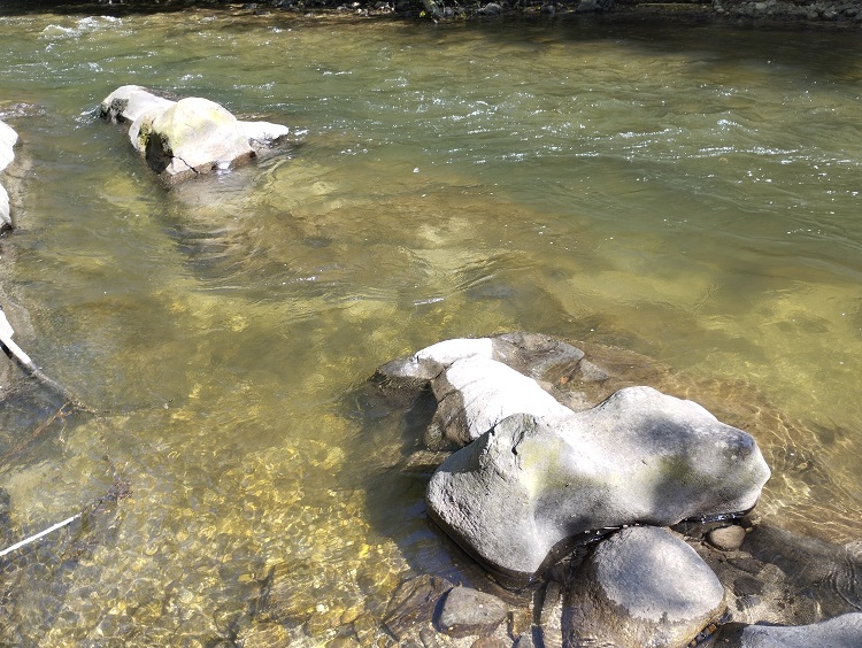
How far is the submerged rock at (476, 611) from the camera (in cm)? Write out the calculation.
Edge pixels: (437, 611), (508, 611)
True span ~ 25.5 cm
Apparent span = 508 - 437 = 71 px
Focal length ~ 760 px
Depth = focal length * true span / apparent span = 760 * 25.5 / 71 = 273.0 cm
